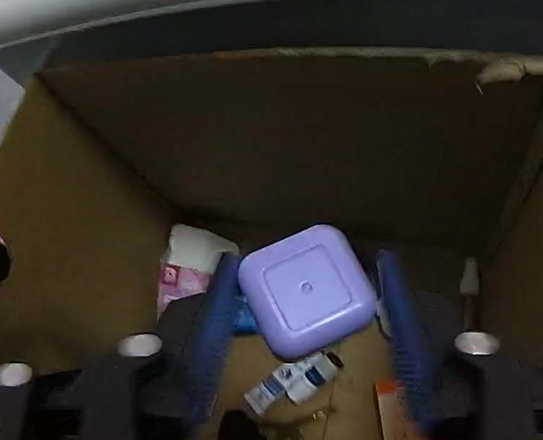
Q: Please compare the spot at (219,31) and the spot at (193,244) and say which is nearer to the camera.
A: spot at (219,31)
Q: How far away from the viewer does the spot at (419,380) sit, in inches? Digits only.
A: 2.9
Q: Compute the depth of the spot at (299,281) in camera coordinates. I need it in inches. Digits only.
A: 4.6
